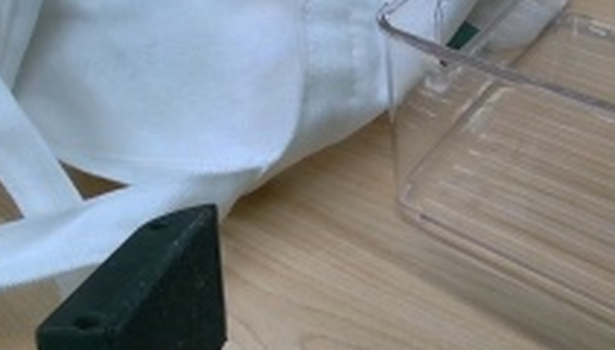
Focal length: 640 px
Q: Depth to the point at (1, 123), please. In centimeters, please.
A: Roughly 23.9 centimeters from the viewpoint.
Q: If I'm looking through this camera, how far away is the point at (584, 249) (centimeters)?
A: Somewhere near 20.4 centimeters.
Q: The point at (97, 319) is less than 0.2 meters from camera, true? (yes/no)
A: yes
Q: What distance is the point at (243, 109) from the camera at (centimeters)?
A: About 26.0 centimeters.
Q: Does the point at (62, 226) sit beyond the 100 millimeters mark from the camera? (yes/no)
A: yes
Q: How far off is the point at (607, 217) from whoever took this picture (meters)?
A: 0.212 meters or so.
